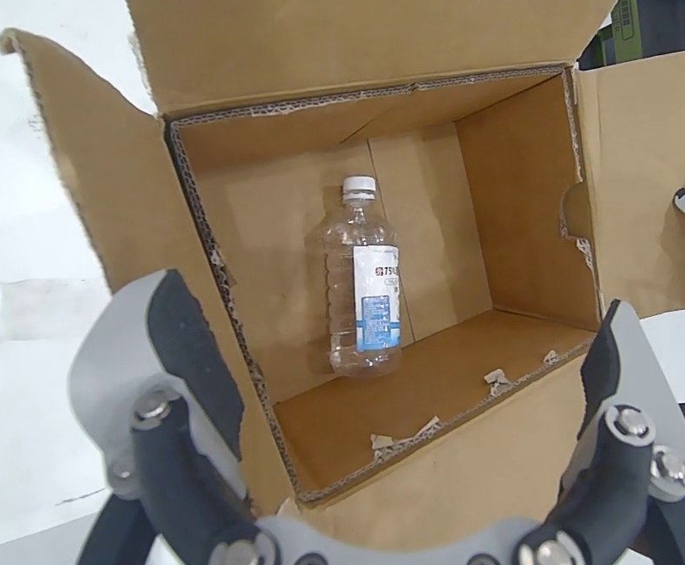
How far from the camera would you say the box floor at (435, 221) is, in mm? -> 454
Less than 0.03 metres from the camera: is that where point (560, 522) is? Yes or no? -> no
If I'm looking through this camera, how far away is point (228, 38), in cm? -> 19.1
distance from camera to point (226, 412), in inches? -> 4.1
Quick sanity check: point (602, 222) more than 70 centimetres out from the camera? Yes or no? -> no
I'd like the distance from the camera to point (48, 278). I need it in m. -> 0.340
